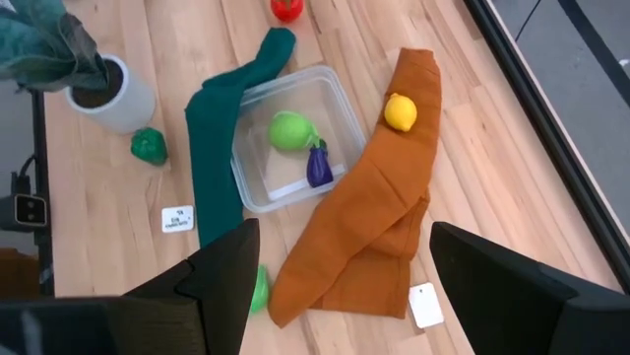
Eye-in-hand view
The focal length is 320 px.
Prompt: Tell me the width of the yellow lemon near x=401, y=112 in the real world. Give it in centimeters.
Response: Best guess: 4.6 cm.

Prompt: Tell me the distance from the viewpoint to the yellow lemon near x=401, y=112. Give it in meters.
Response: 0.443 m from the camera.

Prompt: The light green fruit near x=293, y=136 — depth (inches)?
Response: Close to 17.2 in.

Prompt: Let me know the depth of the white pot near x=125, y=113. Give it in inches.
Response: It's about 18.4 in away.

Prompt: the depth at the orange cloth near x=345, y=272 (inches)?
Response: Roughly 16.4 in from the viewpoint.

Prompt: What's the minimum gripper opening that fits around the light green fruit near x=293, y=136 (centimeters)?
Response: I'd estimate 6.6 cm.

